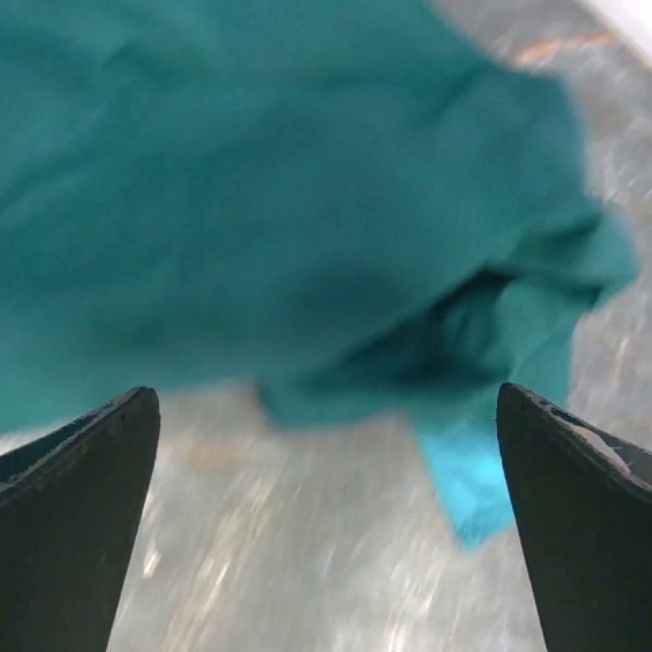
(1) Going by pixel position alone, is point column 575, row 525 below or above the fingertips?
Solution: below
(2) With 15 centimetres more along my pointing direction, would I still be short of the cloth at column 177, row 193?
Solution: no
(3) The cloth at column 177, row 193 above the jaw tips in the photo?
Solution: yes
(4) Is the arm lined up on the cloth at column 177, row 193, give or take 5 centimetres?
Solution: no
